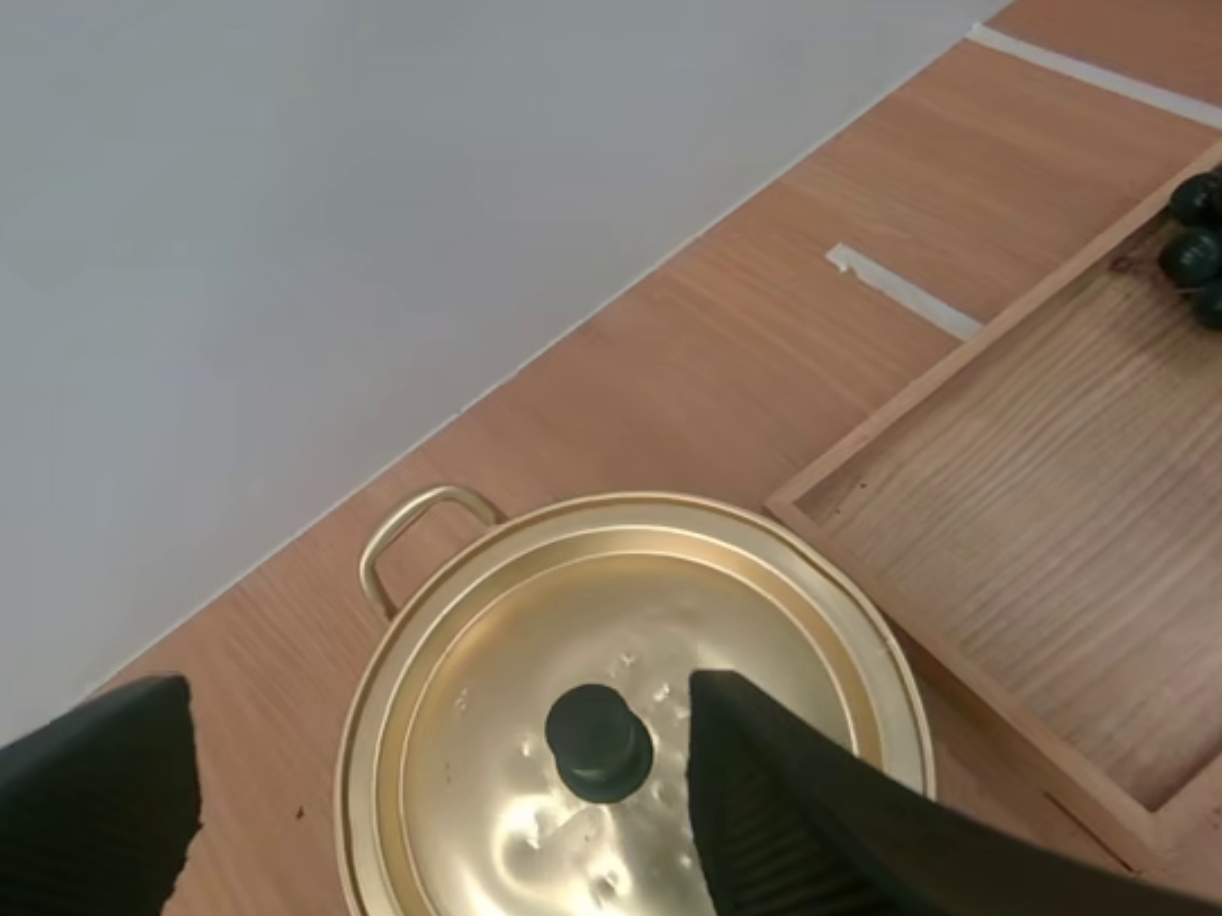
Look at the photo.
Measured across, the lid knob near (599, 737) comes to 2.5 cm.
The estimated depth of the lid knob near (599, 737) from the camera is 22.5 cm.
